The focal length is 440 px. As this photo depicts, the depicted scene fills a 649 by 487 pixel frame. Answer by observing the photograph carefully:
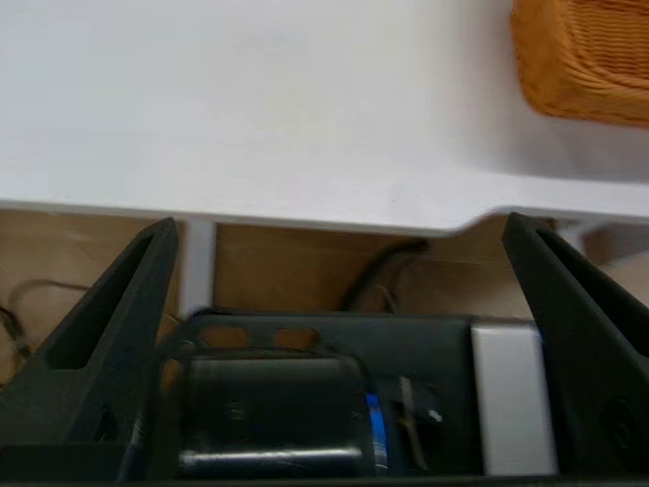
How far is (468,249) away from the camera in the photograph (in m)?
1.209

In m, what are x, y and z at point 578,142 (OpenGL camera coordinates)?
(0.226, 0.090, -0.393)

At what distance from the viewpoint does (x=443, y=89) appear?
1.250 feet

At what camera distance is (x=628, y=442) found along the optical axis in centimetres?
7.5

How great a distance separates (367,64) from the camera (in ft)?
1.226

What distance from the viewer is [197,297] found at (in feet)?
3.370

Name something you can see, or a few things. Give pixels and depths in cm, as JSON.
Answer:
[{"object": "table leg", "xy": [199, 266], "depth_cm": 105.0}]

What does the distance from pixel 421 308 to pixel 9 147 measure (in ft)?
3.242

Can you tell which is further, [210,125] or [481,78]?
[481,78]

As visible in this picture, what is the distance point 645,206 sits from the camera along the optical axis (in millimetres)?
388

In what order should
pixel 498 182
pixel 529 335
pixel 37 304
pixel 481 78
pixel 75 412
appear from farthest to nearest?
pixel 37 304 > pixel 481 78 > pixel 498 182 > pixel 529 335 > pixel 75 412

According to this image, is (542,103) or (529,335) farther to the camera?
(542,103)

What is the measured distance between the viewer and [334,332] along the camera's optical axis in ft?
1.048

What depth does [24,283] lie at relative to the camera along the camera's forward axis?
1.031m

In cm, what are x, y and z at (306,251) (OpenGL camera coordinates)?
(-4.7, -2.2, -111.8)

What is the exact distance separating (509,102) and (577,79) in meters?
0.089

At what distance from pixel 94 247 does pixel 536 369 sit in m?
1.062

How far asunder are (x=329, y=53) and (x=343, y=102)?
4.8 cm
